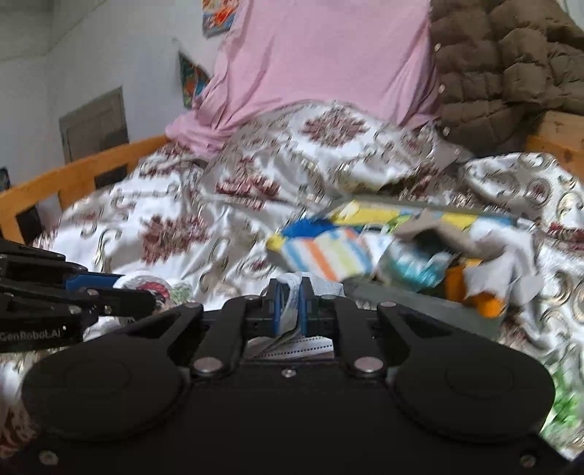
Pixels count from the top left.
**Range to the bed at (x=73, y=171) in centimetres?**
61.6

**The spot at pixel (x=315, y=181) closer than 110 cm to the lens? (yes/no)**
yes

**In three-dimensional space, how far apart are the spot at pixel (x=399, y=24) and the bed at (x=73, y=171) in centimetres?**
124.8

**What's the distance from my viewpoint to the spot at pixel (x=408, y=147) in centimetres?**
61.4

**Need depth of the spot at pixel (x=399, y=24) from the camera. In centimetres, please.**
74.5

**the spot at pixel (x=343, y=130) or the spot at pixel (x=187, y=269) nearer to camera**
spot at pixel (x=187, y=269)

